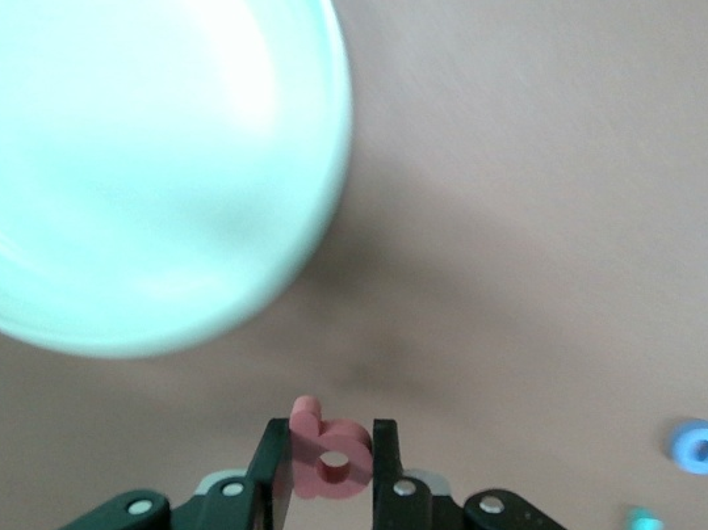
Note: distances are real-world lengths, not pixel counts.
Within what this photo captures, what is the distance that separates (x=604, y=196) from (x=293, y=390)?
6.37 inches

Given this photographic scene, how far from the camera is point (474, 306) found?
0.737ft

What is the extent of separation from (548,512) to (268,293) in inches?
6.93

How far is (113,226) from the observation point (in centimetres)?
21.7

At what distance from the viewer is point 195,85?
0.660 ft

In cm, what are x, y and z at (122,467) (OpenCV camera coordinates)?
(-11.5, 10.1, 25.4)

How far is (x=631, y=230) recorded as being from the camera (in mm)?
213

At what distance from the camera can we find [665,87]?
19.8 cm

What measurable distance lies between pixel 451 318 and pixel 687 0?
0.155 m

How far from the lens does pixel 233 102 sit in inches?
7.97

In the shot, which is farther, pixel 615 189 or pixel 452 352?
pixel 452 352

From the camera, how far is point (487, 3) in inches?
7.57

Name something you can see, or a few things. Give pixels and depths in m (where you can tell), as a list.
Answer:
- pinkish-red letter [327,459]
- green plate [319,131]: 0.186 m

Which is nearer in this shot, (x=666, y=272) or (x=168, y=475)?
(x=666, y=272)

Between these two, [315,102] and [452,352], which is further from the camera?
[452,352]

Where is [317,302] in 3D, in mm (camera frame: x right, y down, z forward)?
(-16, 17, 227)

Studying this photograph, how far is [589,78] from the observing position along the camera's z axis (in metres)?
0.198
